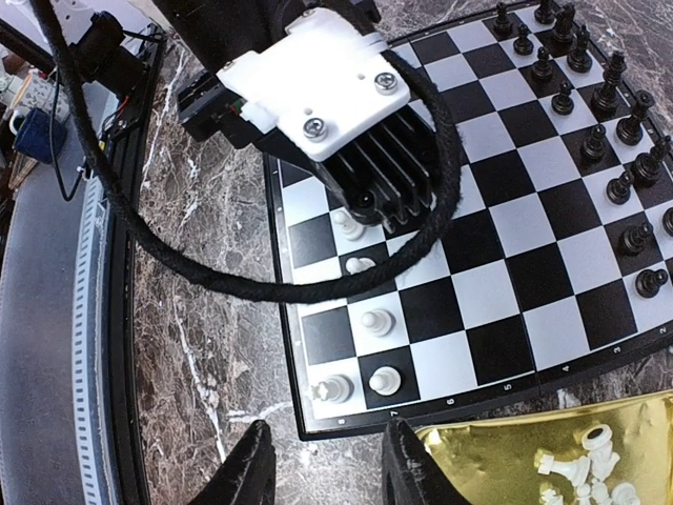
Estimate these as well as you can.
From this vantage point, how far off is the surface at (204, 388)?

25.6 cm

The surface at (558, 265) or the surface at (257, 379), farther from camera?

The surface at (257, 379)

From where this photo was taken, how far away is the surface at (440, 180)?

9.7 cm

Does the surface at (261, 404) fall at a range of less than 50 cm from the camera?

Yes

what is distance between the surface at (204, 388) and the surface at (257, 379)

5.1 cm

